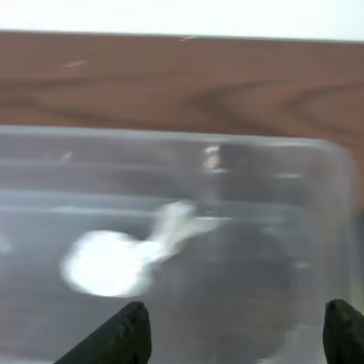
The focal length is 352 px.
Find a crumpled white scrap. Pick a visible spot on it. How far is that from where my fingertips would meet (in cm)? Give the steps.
Where the fingertips would meet: at (230, 319), depth ≈ 9.5 cm
Crumpled white scrap: at (107, 263), depth ≈ 25.5 cm
Ahead = object depth − fingertip depth = 25.5 − 9.5 = 16.0 cm
Right of the fingertips ≈ -9.1 cm
Down from the fingertips ≈ 1.6 cm
Total distance = √(ahead² + right² + down²) = √(16.0² + (-9.1)² + 1.6²) = 18.5 cm
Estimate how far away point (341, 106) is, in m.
0.351
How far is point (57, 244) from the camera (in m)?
0.277
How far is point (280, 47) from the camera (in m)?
0.389
